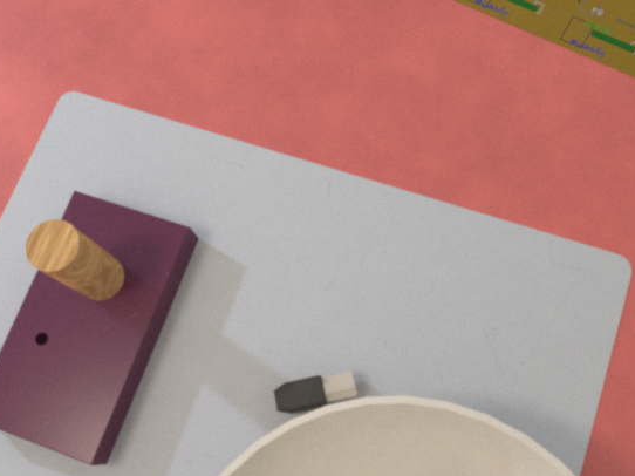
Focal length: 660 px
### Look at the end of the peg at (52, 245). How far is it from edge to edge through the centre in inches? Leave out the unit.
0.9

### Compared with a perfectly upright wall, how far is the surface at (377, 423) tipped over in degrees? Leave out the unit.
29

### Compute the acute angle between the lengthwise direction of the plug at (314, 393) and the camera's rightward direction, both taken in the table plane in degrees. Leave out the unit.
12

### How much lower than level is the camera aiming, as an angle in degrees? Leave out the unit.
71

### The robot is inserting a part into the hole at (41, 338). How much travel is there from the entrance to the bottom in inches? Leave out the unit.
0.3

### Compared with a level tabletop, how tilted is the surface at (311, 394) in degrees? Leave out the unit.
0

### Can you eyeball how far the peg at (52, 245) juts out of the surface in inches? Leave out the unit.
2.1

